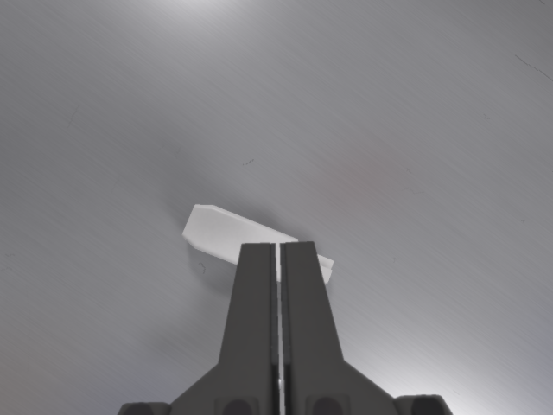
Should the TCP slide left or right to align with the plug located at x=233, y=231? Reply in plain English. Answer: Horizontally, the plug located at x=233, y=231 is offset from the gripper to the left.
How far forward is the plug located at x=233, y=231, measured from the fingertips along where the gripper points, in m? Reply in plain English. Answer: The forward distance from the fingertips along the approach axis to the plug located at x=233, y=231 is 0.026 m.
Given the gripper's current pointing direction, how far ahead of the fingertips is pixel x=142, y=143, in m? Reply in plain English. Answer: The approach depth from the fingertips to pixel x=142, y=143 is about 0.055 m.
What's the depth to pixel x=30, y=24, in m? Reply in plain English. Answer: The depth at pixel x=30, y=24 is 0.134 m.
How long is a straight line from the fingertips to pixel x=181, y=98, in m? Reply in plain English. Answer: The straight-line distance between the gripper tips and pixel x=181, y=98 is 0.080 m.
